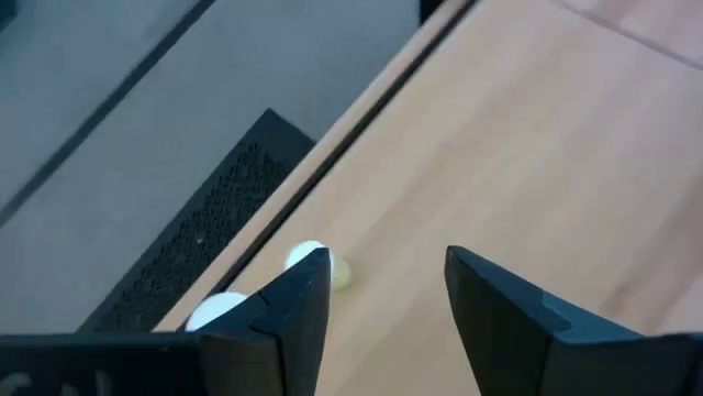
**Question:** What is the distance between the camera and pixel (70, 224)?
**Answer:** Somewhere near 143 cm.

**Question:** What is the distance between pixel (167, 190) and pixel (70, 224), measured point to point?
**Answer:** Somewhere around 45 cm.

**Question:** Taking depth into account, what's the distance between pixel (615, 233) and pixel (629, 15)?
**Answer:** Looks like 17 cm.

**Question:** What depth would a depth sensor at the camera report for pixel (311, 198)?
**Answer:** About 27 cm from the camera.

